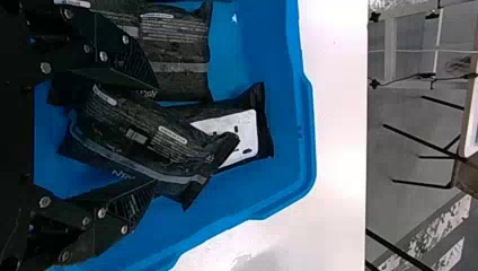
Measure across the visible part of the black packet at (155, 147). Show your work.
True size ≈ 12.2 cm
Endpoints: (76, 113), (213, 173)
Size in pixels = √((213 - 76)² + (173 - 113)²) = 150 px
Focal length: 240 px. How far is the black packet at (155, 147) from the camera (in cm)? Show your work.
Distance = focal length × true size / size in pixels = 240 × 12.2 / 150 = 19.5 cm
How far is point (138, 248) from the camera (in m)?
0.209
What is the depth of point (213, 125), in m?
0.234
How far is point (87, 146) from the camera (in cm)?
17.9
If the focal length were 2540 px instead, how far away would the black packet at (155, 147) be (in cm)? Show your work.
Distance = focal length × true size / size in pixels = 2540 × 12.2 / 150 = 206.6 cm
